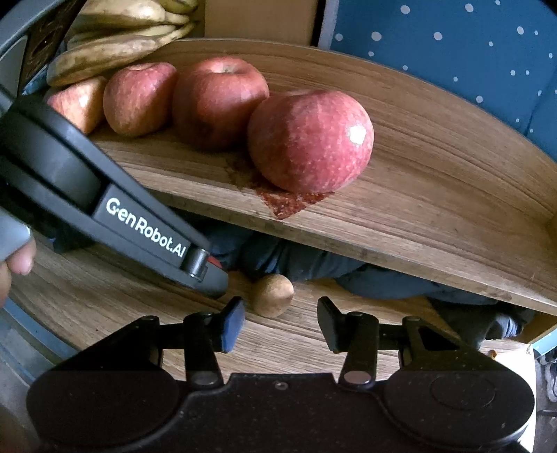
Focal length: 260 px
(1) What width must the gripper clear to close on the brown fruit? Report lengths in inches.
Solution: 1.1 inches
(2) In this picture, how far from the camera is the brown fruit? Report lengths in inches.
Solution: 6.1 inches
